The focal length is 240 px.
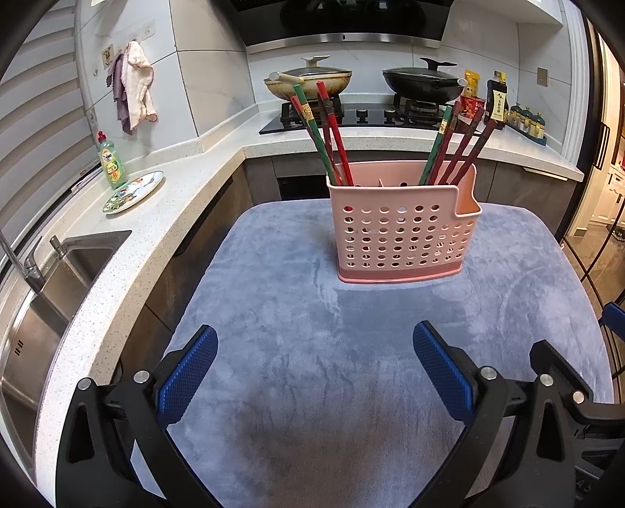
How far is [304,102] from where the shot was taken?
0.639 ft

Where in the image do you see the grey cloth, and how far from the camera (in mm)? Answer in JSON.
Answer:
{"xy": [313, 352], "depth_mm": 257}

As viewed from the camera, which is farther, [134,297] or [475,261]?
[475,261]

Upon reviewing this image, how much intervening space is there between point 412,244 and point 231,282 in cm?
26.2

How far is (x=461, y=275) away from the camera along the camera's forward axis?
30.0cm

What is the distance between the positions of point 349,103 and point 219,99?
0.604m

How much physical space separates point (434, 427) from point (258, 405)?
0.186 m

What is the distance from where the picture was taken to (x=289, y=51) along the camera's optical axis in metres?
0.832

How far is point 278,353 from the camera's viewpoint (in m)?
0.261

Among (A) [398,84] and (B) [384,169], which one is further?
(A) [398,84]

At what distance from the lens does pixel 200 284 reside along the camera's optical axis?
0.359m

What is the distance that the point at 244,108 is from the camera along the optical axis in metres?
0.916

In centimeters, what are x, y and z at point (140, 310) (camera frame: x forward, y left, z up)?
(30.0, 27.1, -8.9)

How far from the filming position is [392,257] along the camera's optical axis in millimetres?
284

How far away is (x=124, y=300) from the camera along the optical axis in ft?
0.837

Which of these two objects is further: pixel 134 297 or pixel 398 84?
pixel 398 84

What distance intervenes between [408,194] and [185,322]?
1.088ft

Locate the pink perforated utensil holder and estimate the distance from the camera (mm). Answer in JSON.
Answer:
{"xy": [404, 235], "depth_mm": 256}

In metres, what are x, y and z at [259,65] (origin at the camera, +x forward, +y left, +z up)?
(0.888, 0.262, 0.922)
